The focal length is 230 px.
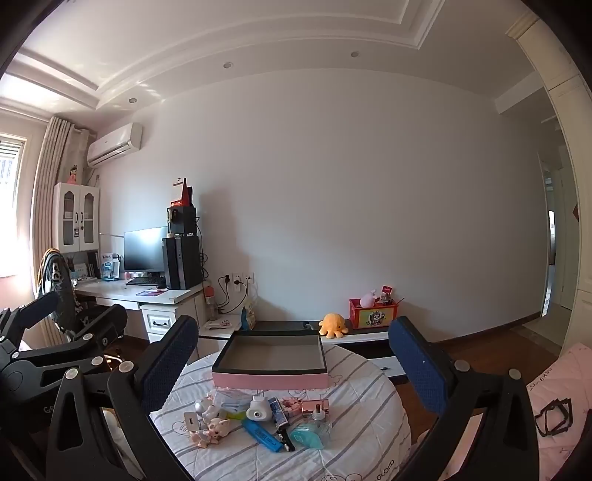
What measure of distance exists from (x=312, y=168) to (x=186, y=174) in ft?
3.494

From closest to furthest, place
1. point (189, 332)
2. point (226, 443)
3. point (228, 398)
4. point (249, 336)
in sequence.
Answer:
point (189, 332)
point (226, 443)
point (228, 398)
point (249, 336)

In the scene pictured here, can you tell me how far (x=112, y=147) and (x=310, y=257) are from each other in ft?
7.378

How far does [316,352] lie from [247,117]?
1.818 metres

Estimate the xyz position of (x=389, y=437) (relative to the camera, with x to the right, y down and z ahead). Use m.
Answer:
(0.175, 0.329, 0.278)

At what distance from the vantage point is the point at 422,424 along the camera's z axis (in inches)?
32.96

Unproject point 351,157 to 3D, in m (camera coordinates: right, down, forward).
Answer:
(0.464, -0.742, 1.618)

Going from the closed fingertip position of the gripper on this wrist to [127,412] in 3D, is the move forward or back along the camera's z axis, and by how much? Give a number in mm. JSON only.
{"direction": "back", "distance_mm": 87}

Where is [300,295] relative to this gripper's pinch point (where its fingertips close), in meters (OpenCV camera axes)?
(0.066, 0.276, 1.570)

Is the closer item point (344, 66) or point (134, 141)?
point (344, 66)

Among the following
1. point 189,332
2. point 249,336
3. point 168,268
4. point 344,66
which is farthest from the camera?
point 344,66

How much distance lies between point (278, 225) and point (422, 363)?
163.7 centimetres

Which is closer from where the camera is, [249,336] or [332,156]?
[249,336]

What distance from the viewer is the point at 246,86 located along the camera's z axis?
1.637 meters

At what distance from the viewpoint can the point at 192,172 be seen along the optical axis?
1718 millimetres

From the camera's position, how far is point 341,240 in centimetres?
165.8

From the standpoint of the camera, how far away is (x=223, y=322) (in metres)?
1.528

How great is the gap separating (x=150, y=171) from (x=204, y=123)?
2.241ft

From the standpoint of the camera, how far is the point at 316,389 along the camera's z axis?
468 millimetres

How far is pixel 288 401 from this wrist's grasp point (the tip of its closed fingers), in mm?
389

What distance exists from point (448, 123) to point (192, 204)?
7.862 feet

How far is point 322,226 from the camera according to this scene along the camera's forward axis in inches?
65.52

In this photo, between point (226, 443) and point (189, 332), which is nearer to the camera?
point (189, 332)

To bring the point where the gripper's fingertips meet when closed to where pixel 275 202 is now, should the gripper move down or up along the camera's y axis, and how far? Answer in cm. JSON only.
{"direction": "up", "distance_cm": 41.8}

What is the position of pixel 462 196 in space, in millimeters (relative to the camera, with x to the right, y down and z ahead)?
(1499, -500, 1549)

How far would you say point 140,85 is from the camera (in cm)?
130.6

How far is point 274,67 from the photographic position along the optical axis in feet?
4.992
